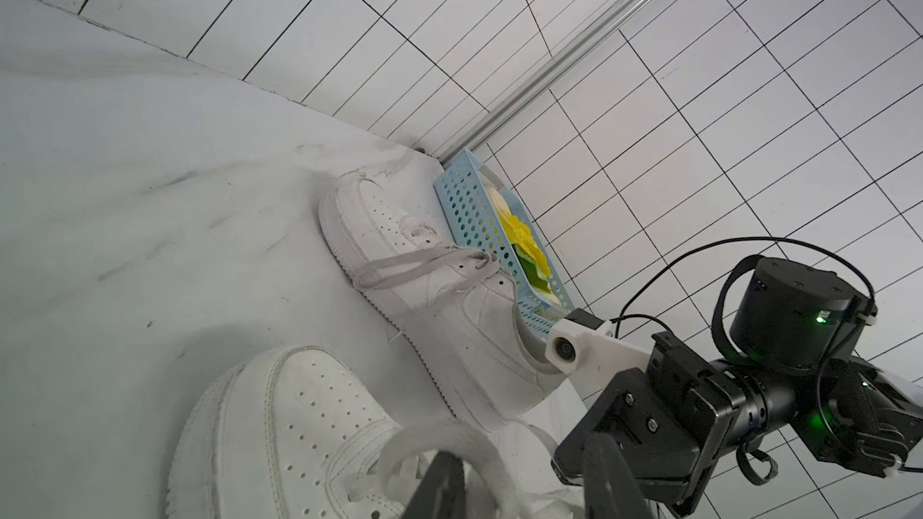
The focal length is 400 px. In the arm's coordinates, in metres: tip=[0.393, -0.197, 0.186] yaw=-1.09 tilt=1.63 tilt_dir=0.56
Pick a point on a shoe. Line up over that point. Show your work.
Shoe: at (441, 289)
Going straight down, the gripper lands: below the picture
Gap right in the picture ≈ 0.031 m
Gap up in the picture ≈ 0.239 m
Picture right, in the arm's axes = (cos(yaw), sin(yaw)) = (cos(-1.09), sin(-1.09)) = (0.462, -0.887)
Picture up, in the arm's axes = (-sin(yaw), cos(yaw)) = (0.887, 0.462)
Move = gap right × picture right + gap up × picture up = 0.031 × (0.462, -0.887) + 0.239 × (0.887, 0.462) = (0.226, 0.083) m
Goal = tip + move = (0.393, -0.197) + (0.226, 0.083) = (0.619, -0.114) m
Distance to move = √(0.226² + 0.083²) = 0.241 m
Lined up to begin with (within 0.02 m)? 0.241 ≥ 0.02, so no
